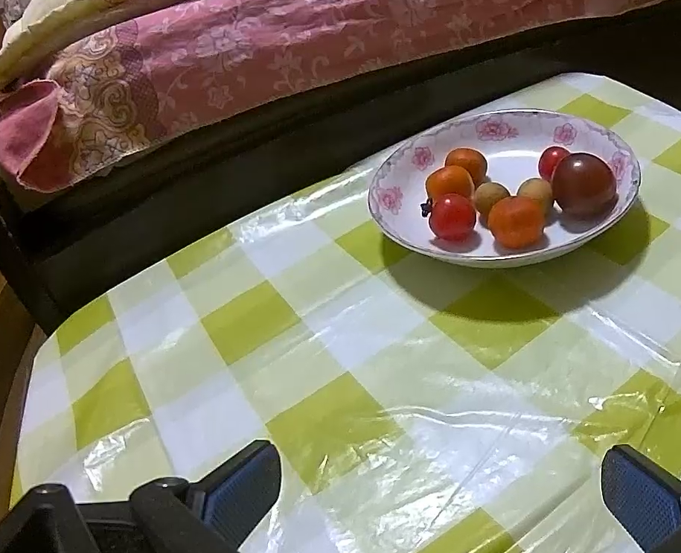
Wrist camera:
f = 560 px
<question>From where this photo was taken, how far away is point [559, 492]?
(A) 21.8 cm (B) 33.6 cm (C) 14.2 cm (D) 51.9 cm</question>
<answer>A</answer>
<question>I'd like to know which is nearer the camera: point [519, 403] or point [599, 134].
(A) point [599, 134] (B) point [519, 403]</question>
<answer>B</answer>
<question>the camera and point [68, 406] less than 50 cm apart?
(A) No (B) Yes</question>
<answer>B</answer>
<question>Work out how far point [674, 512] is from the camera's viewpoint.
(A) 17.6 cm (B) 8.4 cm</question>
<answer>B</answer>
